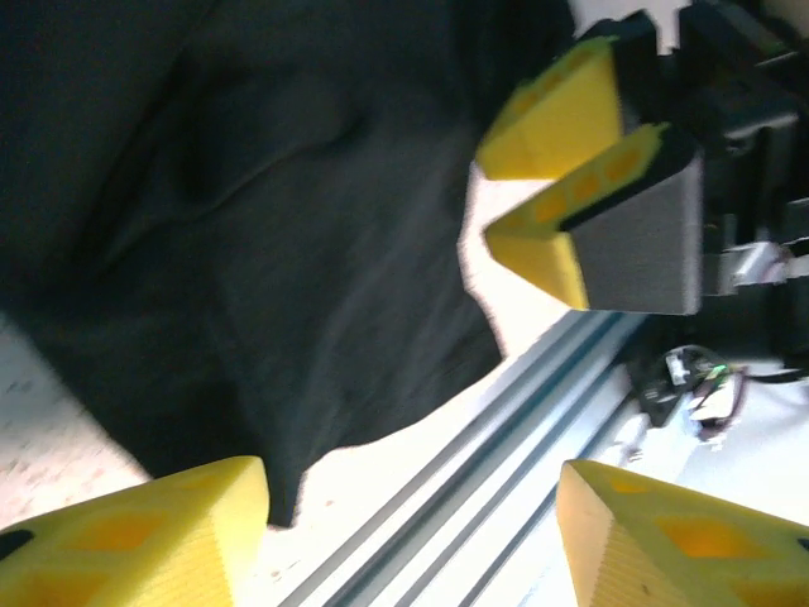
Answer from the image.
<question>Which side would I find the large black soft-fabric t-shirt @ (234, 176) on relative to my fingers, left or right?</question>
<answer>Left</answer>
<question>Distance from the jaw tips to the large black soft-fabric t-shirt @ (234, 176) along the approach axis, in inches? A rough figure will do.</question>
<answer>4 inches</answer>
